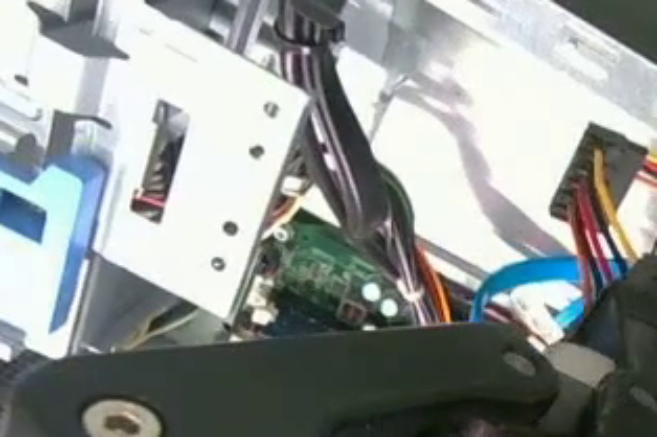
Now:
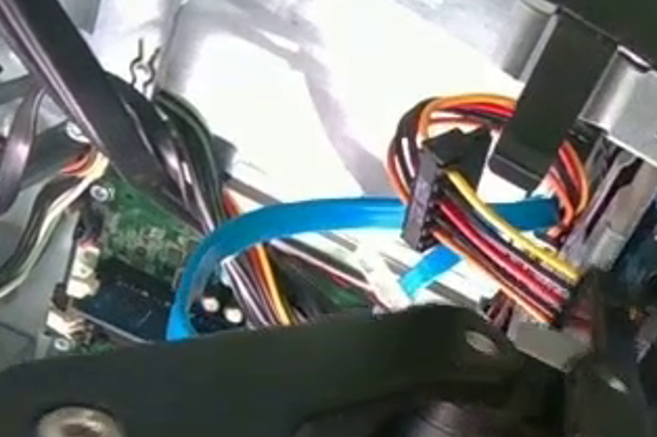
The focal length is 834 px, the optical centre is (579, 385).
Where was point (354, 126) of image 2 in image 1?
[497, 177]
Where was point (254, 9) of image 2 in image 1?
[424, 80]
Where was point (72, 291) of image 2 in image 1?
[256, 318]
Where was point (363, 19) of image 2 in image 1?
[517, 92]
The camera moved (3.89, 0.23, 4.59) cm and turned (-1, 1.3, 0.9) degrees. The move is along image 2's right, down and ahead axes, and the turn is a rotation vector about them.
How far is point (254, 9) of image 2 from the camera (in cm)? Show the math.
Match in image 1: (424, 80)
Lens distortion: small
With the camera's turn undone = (424, 80) rotated by (1, -1.3, -0.9) degrees = (398, 65)
Parallax in x = 398 - 254 = 144 px
Pixels from centre = 398 - 579 = -181 px
Depth = (focal length × move right - pixels from centre × move ahead) / parallax = (834 × 3.89 - (-181) × 4.59) / 144 = (3244.26 - (-830.79)) / 144 = 4075.05 / 144 = 28.3 cm
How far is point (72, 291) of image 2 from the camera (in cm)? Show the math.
Match in image 1: (256, 318)
Lens distortion: too large to triangulate
Depth ≈ 29.2 cm
